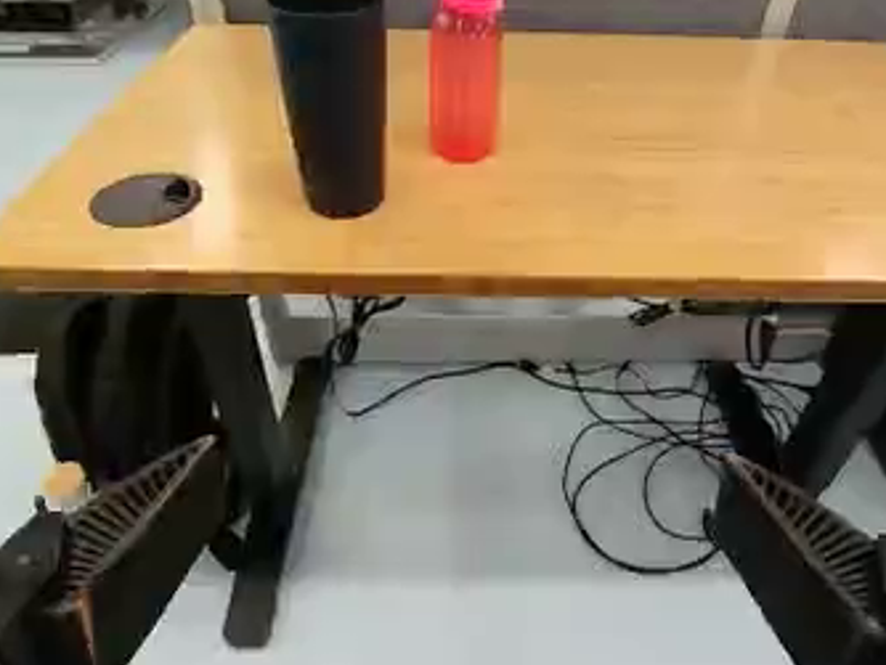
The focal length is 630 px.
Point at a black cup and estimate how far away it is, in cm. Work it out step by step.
Location: (327, 27)
Opposite edges: (285, 103), (386, 96)
Size in pixels = √((386 - 285)² + (103 - 96)²) = 101 px
Physical size ≈ 7.9 cm
Depth = focal length × physical size / size in pixels = 630 × 7.9 / 101 = 49.3 cm
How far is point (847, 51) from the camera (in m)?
0.934
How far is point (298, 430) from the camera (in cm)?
123.4
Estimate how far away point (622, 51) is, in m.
0.908
